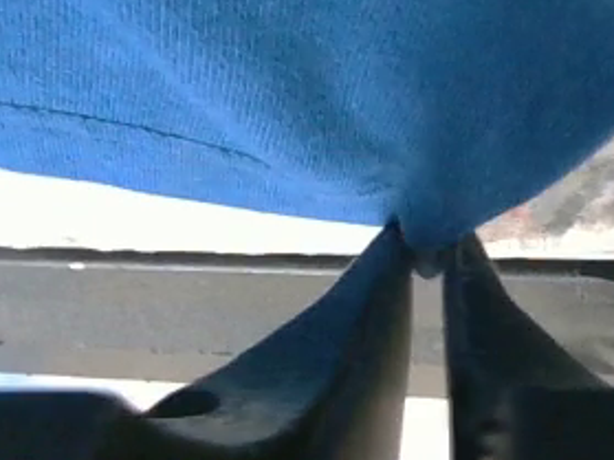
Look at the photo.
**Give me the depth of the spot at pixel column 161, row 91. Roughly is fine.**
5 in.

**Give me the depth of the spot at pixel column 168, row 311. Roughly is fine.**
9 in.

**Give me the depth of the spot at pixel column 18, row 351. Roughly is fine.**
12 in.

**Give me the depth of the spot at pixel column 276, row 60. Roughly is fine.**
4 in.

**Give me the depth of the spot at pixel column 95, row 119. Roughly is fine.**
5 in.

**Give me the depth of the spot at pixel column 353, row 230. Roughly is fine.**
6 in.

